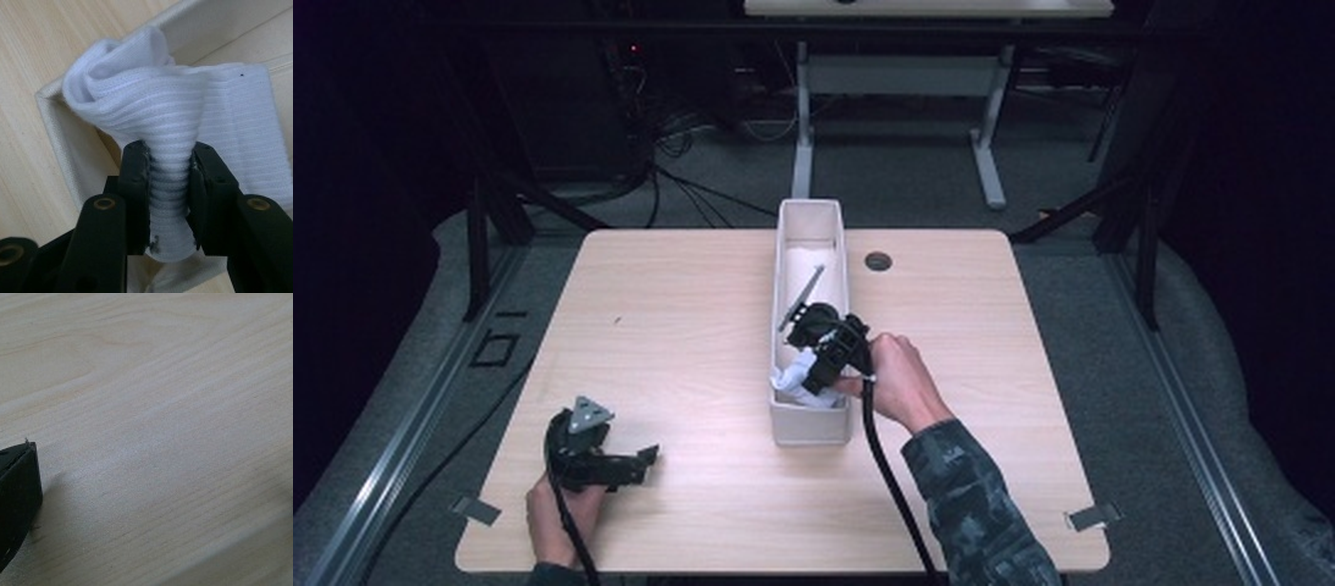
I want to know how far the long white bin @ <69, 151> is from the camera. Give it in cm. Answer in JSON. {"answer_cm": 10.7}
Next: the white ribbed sock @ <179, 115> or the surface at <42, 31>, which is closer to the camera? Answer in JSON. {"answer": "white ribbed sock @ <179, 115>"}
Say the depth of the surface at <92, 229>. Give it in cm. Answer in JSON. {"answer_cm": 6.1}
Of the two, the surface at <46, 250> and the surface at <266, 29>, which is closest to the camera? Answer in JSON. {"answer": "surface at <46, 250>"}
What's the spatial distance between the long white bin @ <69, 151> and the white ribbed sock @ <179, 115> in cm? Answer in JSON. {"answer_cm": 4.7}
Estimate the real-world distance between the surface at <46, 250> and the surface at <266, 29>. Give it in cm. Answer in JSON. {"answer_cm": 21.3}
With the surface at <137, 227> as zero, what's the depth of the surface at <275, 148> in cm? Answer in JSON. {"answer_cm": 4.8}
depth from camera for the surface at <5, 131>
Give it in cm. Answer in JSON. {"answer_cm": 21.1}
